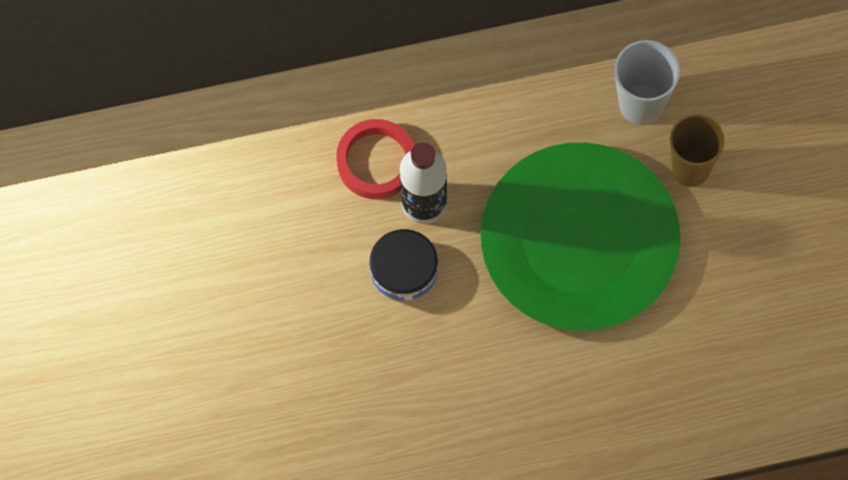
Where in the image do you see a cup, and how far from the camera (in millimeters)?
[695, 148], 3733 millimeters

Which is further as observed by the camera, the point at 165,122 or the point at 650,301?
the point at 165,122

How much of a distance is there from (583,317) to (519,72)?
3.039 ft

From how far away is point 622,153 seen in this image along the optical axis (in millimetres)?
3734

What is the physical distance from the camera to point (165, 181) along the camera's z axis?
374.4 cm

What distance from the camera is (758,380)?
3.651 meters

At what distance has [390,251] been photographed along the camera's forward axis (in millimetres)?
3673

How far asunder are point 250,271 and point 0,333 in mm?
318

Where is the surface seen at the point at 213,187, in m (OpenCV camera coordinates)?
(-0.265, -0.066, 3.740)

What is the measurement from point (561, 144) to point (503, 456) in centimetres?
40.8

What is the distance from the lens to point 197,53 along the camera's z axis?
4.391 metres

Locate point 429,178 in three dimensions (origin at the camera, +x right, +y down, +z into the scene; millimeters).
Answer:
(7, -74, 3595)

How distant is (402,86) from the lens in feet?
14.818

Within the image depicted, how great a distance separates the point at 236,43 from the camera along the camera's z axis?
14.396 feet

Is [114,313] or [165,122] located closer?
[114,313]

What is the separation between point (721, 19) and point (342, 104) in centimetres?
59.5

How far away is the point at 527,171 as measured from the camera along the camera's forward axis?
12.237 feet
